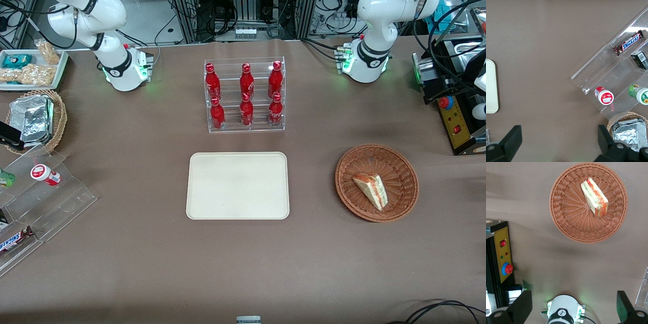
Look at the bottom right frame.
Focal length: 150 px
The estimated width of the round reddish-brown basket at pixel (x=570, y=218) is 29.1 cm.
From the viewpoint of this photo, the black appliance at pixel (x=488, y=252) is 53.3 cm away.
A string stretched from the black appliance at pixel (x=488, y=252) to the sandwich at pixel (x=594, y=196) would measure 43.6 cm.
